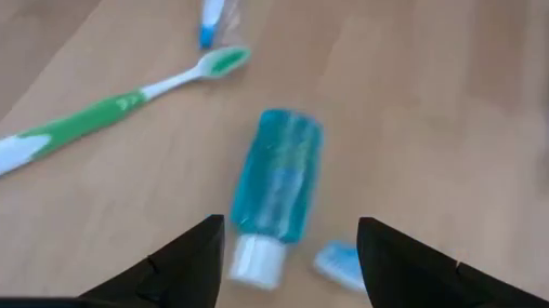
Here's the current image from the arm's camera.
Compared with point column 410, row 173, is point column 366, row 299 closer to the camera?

Yes

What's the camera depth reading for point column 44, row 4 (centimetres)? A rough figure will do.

20 cm

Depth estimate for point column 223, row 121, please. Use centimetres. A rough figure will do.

20 cm

